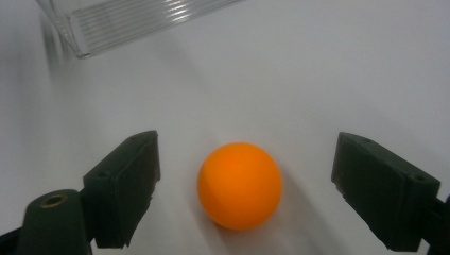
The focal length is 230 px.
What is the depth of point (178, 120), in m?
0.164
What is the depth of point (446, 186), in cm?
12.7
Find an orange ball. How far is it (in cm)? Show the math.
Pixel: (239, 183)
Edge pixels: (239, 142), (239, 228)
Apparent span = 228 - 142 = 86 px
Physical span ≈ 3.8 cm
Depth = focal length · physical span / apparent span = 230 · 3.8 / 86 = 10.2 cm
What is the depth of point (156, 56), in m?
0.206
